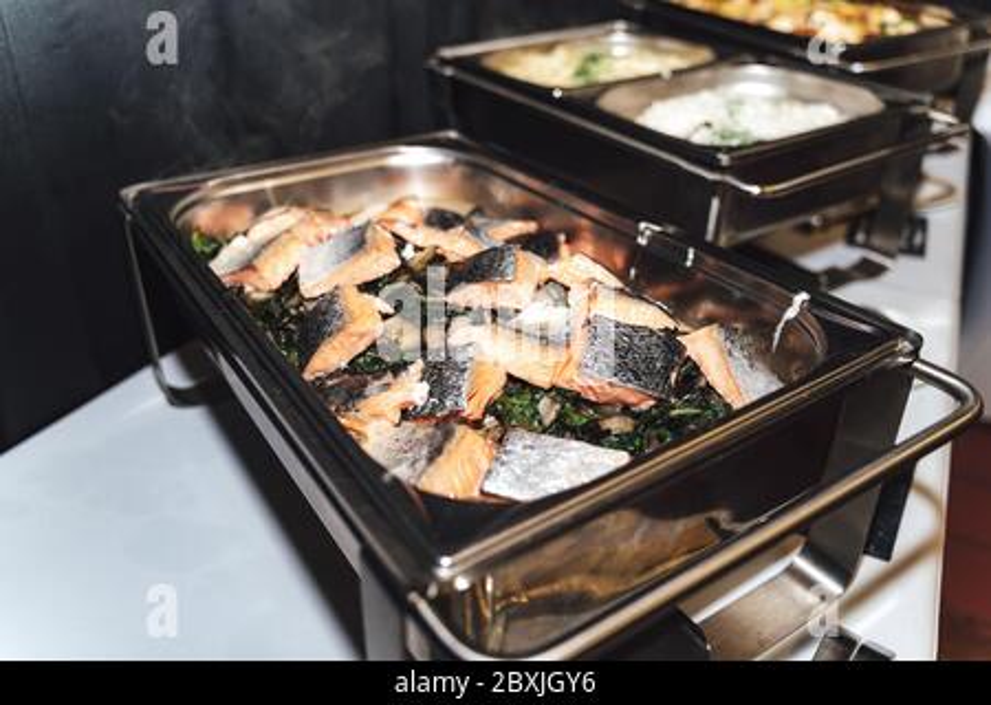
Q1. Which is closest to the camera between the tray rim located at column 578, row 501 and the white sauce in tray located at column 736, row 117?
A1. The tray rim

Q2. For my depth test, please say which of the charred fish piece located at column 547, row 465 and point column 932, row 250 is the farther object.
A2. Point column 932, row 250

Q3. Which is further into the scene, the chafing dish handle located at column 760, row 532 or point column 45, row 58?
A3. Point column 45, row 58

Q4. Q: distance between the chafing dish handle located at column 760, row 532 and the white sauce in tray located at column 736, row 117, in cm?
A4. ~78.4 centimetres

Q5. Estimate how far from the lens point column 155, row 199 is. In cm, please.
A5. ~113.6 centimetres

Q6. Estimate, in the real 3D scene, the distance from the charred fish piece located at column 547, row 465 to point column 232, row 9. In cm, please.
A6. ~61.0 centimetres

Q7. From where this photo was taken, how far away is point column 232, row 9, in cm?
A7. ~125.0 centimetres

